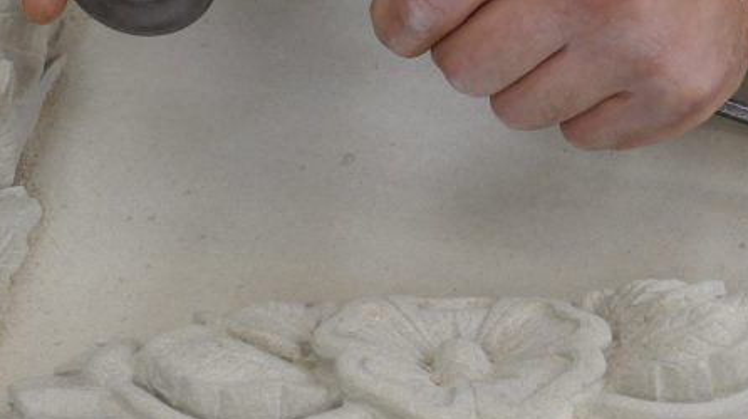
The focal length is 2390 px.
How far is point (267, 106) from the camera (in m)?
0.783
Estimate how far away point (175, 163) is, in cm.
76.4
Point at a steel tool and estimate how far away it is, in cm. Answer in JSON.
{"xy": [727, 109], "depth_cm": 75.1}
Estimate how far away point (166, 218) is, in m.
0.749
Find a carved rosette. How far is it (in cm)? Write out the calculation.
Position in the image: (468, 364)
Endpoints: (312, 347), (601, 374)
Size in pixels = √((601 - 312)² + (374 - 347)²) = 290 px
Real size ≈ 8.1 cm
Distance from the camera = focal length × real size / size in pixels = 2390 × 8.1 / 290 = 66.8 cm
